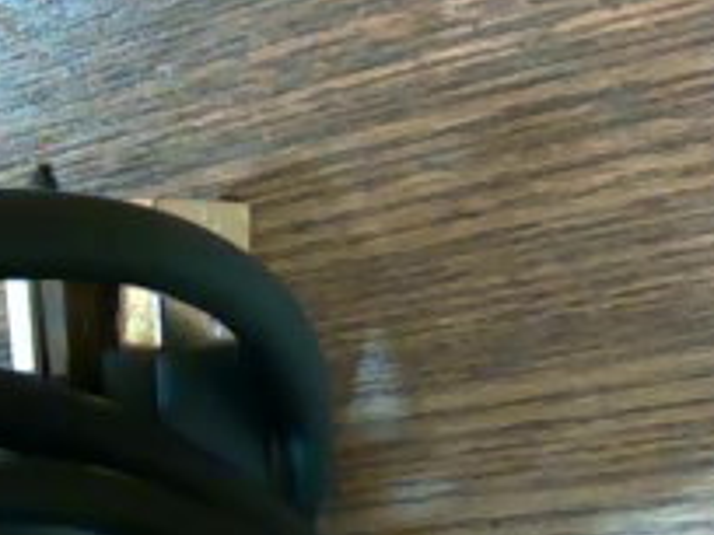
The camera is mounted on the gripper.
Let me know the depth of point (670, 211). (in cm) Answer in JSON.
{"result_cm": 9.2}

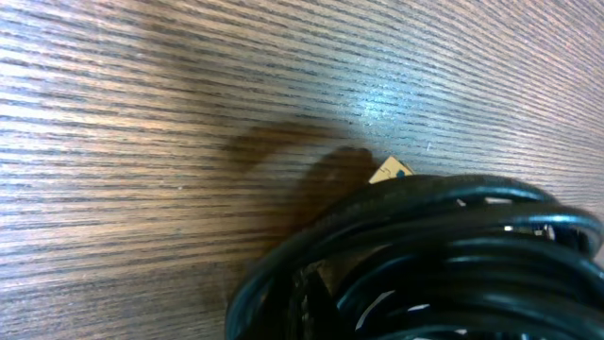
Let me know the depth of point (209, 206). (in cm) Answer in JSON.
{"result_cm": 8.1}

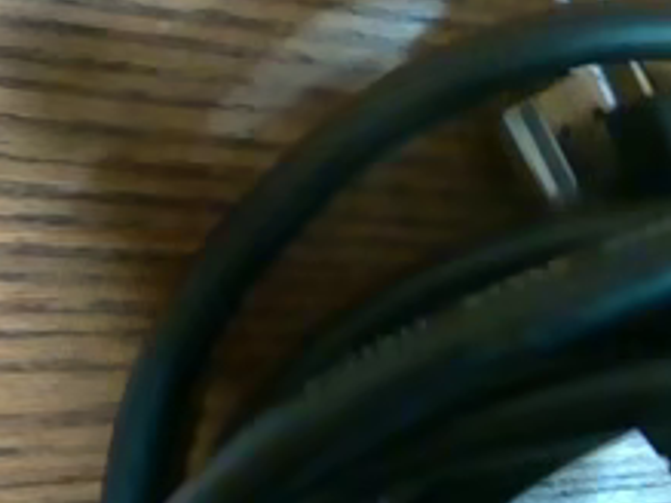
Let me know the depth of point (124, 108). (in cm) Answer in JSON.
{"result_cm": 8.6}

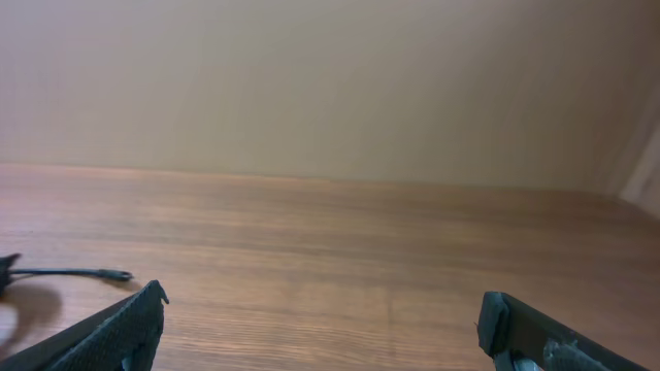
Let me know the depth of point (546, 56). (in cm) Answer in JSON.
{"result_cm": 52.8}

